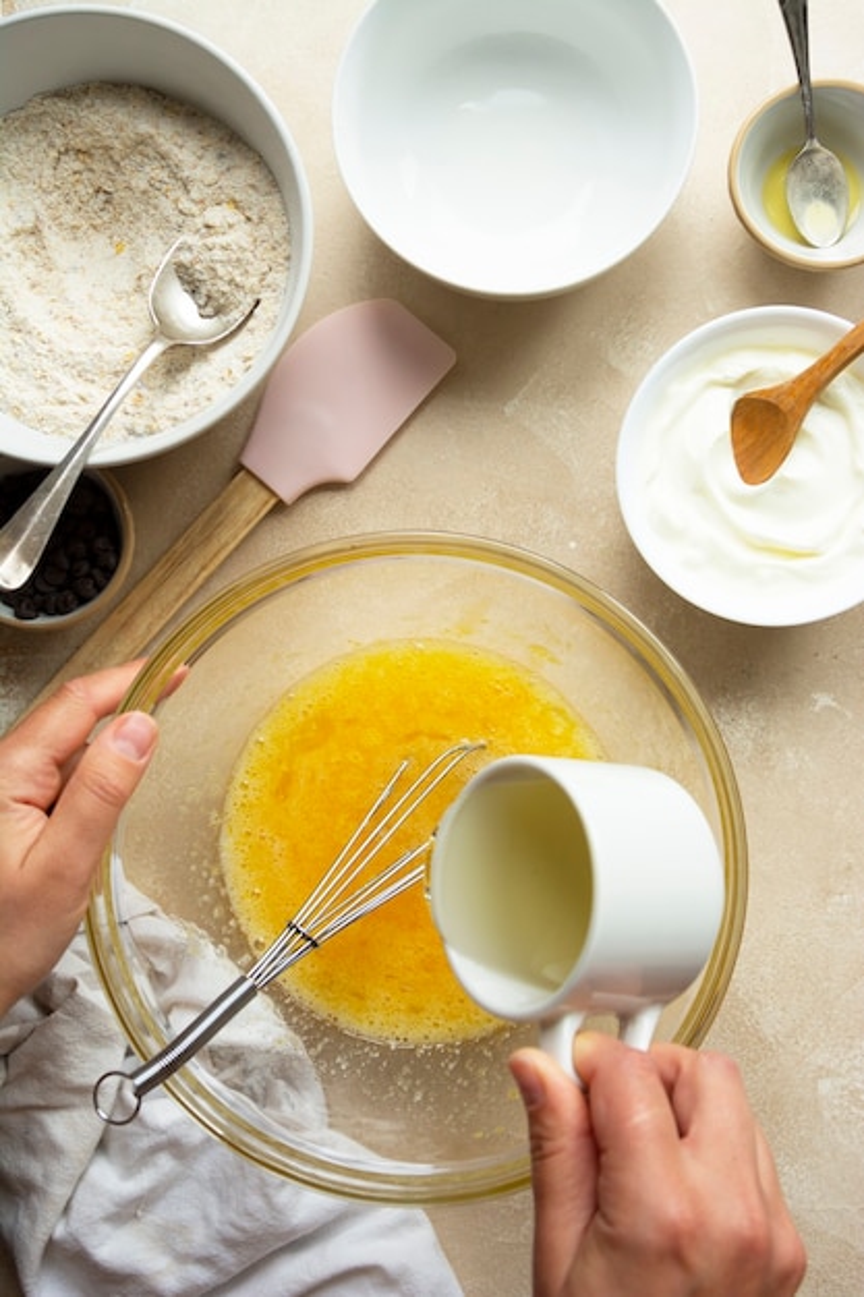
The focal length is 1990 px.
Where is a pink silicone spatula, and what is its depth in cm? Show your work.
Location: (289, 456)
Edge pixels: (40, 697), (417, 320)
Size in pixels = √((417 - 40)² + (697 - 320)²) = 533 px
Actual size ≈ 21.3 cm
Distance from the camera = focal length × actual size / size in pixels = 1990 × 21.3 / 533 = 79.5 cm
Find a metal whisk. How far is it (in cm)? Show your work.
Location: (301, 927)
Edge pixels: (106, 1121), (479, 744)
Size in pixels = √((479 - 106)² + (1121 - 744)²) = 530 px
Actual size ≈ 19.8 cm
Distance from the camera = focal length × actual size / size in pixels = 1990 × 19.8 / 530 = 74.3 cm
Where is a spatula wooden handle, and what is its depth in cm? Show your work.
Location: (170, 579)
Edge pixels: (34, 705), (264, 485)
Size in pixels = √((264 - 34)² + (705 - 485)²) = 318 px
Actual size ≈ 12.6 cm
Distance from the camera = focal length × actual size / size in pixels = 1990 × 12.6 / 318 = 78.8 cm
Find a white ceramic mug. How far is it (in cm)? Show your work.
Location: (574, 894)
Edge pixels: (442, 823), (703, 960)
Size in pixels = √((703 - 442)² + (960 - 823)²) = 295 px
Actual size ≈ 9.4 cm
Distance from the camera = focal length × actual size / size in pixels = 1990 × 9.4 / 295 = 63.4 cm
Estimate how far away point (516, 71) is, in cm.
80.7
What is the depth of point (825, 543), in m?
0.770
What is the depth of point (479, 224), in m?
0.802
